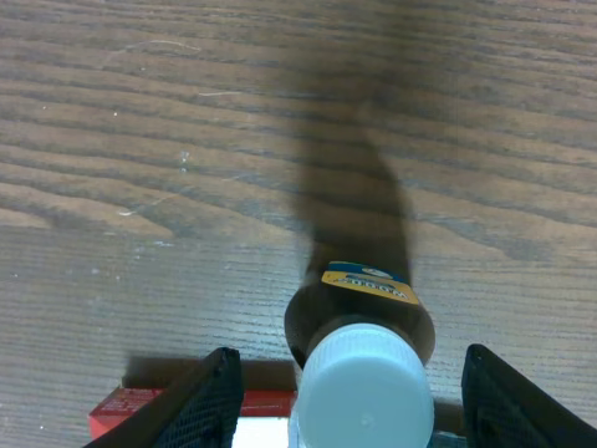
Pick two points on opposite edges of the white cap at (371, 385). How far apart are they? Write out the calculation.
Physical span ≈ 2.7 cm
Opposite edges: (300, 385), (428, 385)
Span in pixels = 428 - 300 = 128 px
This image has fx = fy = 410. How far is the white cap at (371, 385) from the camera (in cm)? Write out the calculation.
Distance from the camera = focal length · physical span / span in pixels = 410 · 2.7 / 128 = 8.6 cm
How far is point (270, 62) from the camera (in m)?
0.189
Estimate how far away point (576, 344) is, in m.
0.195
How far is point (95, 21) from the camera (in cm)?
18.9
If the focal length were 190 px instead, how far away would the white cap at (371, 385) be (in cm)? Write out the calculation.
Distance from the camera = focal length · physical span / span in pixels = 190 · 2.7 / 128 = 4.0 cm
